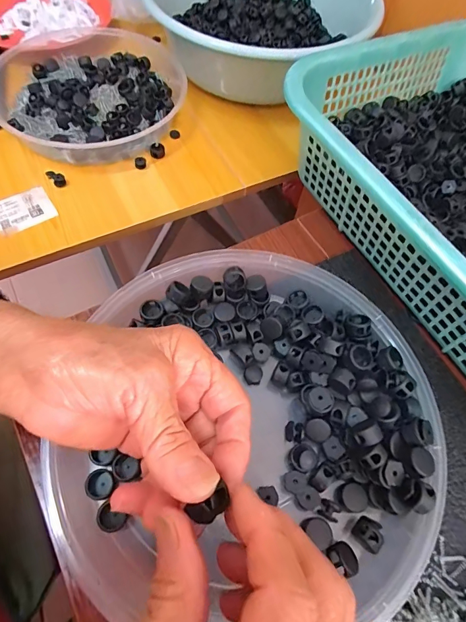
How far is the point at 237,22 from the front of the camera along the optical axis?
0.513 metres

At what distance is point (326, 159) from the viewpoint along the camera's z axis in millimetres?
321

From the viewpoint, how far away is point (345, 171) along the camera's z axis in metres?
0.306

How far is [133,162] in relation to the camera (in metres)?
0.430

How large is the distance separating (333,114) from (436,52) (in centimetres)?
13.2

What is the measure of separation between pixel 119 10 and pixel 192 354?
0.580m

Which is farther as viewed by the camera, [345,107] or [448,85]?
[448,85]

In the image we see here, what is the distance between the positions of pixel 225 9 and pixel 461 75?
335 mm

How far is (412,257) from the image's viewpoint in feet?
0.925

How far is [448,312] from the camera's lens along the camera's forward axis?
28.0 cm

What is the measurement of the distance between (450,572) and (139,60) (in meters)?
0.619

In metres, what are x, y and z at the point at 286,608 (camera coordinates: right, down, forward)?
(0.016, 0.090, 0.118)

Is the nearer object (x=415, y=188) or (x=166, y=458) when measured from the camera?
(x=166, y=458)

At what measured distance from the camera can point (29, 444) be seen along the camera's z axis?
0.844ft

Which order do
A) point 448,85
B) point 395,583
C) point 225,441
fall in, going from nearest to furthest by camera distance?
point 225,441, point 395,583, point 448,85

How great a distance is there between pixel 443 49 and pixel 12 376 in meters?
0.491

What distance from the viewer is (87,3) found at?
0.556 m

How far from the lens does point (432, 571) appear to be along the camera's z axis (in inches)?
9.35

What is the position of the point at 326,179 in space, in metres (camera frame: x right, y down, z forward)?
(0.084, -0.118, 0.338)

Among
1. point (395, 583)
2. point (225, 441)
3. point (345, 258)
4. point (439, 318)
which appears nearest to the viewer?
point (225, 441)

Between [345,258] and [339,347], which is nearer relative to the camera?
[339,347]

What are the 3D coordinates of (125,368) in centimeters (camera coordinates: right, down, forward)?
(-4.6, 2.5, 16.4)

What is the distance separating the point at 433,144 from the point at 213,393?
36.9 centimetres
